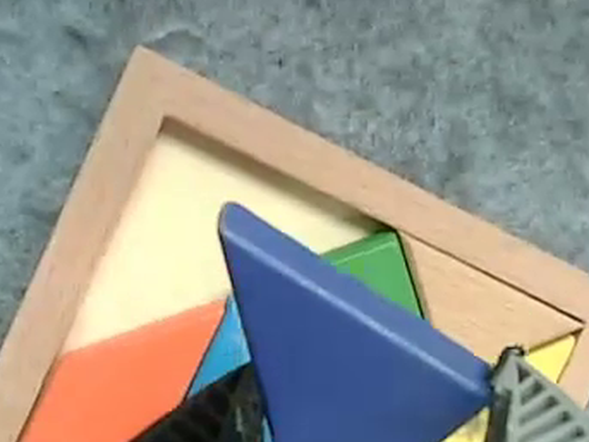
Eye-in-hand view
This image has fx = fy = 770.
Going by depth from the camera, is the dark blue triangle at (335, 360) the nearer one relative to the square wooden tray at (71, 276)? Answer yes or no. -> Yes
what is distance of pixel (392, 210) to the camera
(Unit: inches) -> Looks like 6.4 in.
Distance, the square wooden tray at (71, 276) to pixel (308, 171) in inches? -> It comes to 2.0 in.
